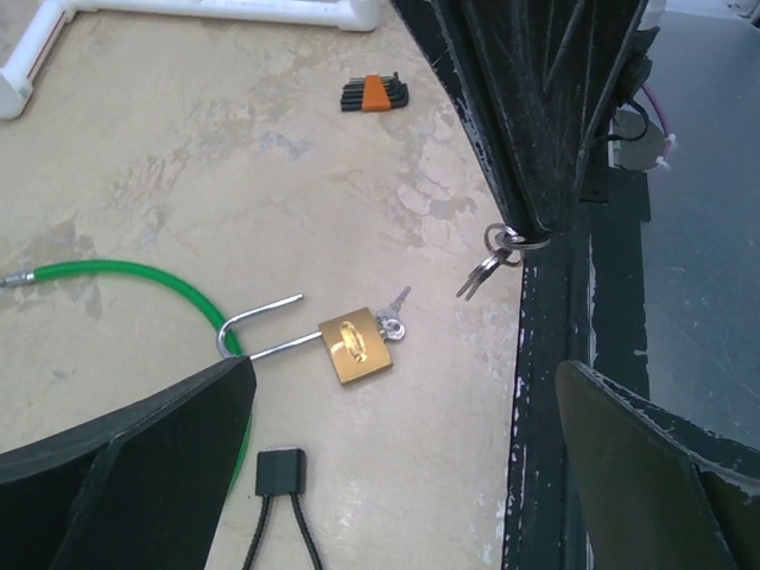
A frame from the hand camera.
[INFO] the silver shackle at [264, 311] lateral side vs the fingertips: Left
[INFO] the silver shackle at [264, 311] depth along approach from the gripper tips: 20.4 cm
